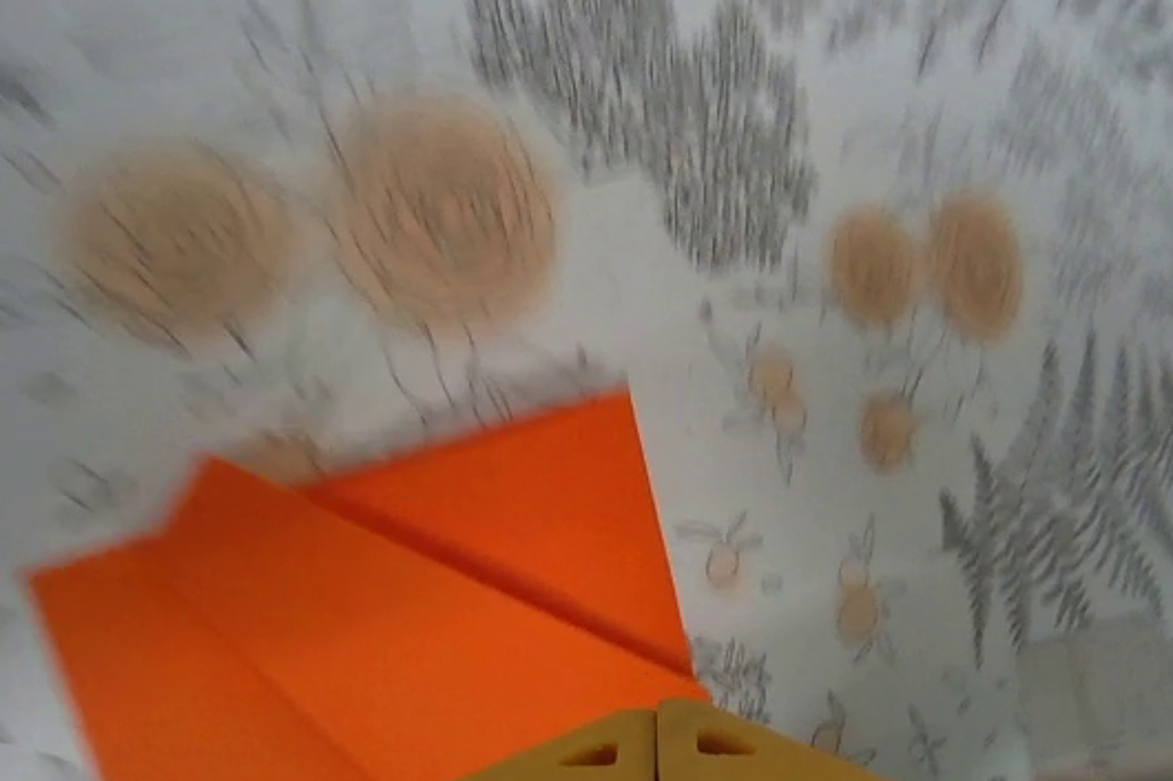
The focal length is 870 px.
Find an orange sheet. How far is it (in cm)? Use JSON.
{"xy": [282, 669], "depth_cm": 13.4}
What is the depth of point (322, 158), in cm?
13.9
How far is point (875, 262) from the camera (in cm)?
21.0
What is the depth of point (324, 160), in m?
0.139
